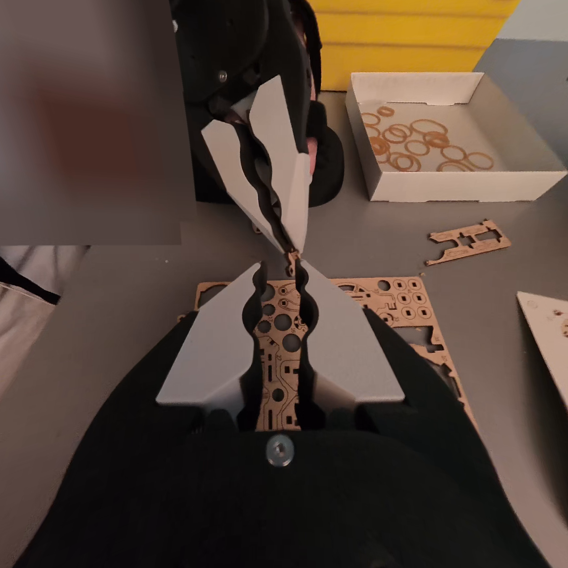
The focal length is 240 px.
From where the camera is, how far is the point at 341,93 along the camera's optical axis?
333mm

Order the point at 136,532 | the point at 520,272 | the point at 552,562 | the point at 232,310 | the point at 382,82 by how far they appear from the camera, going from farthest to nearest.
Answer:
the point at 382,82 > the point at 520,272 > the point at 552,562 > the point at 232,310 > the point at 136,532

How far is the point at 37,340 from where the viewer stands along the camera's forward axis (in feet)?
0.550

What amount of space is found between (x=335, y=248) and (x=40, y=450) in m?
0.237

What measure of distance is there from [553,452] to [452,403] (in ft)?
0.516

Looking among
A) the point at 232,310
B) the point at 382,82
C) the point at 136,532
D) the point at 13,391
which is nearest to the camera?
the point at 136,532

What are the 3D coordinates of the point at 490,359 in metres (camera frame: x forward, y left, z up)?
(0.167, -0.145, -0.053)

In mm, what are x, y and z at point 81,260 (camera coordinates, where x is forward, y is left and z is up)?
(200, 170, 20)

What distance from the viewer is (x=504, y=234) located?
0.721ft

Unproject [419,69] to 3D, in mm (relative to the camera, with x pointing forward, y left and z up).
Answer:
(307, -175, 276)

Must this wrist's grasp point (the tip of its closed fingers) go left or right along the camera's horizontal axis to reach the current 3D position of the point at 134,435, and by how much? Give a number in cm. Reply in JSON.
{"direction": "left", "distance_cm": 3.4}

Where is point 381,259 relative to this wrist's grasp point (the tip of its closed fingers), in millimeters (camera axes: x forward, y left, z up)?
(52, -85, 8)

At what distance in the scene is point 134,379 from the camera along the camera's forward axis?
0.069m

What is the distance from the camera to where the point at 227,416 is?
0.059m

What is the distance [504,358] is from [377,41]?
1.187 feet

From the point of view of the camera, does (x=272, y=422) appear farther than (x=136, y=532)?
Yes

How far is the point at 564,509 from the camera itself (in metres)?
0.130

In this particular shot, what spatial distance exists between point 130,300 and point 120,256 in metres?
0.045

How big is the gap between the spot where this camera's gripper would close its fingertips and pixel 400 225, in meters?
0.138

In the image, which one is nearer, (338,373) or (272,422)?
(338,373)

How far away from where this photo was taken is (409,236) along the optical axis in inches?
8.57

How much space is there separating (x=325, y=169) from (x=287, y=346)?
0.171 meters

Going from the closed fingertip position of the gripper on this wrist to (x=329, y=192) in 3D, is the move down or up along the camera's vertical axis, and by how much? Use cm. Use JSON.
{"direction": "up", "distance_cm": 7.5}

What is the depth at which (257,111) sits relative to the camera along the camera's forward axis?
0.140 m

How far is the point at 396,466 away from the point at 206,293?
6.50 inches

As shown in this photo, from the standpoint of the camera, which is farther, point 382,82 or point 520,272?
point 382,82

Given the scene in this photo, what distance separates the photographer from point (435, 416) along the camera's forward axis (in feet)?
0.196
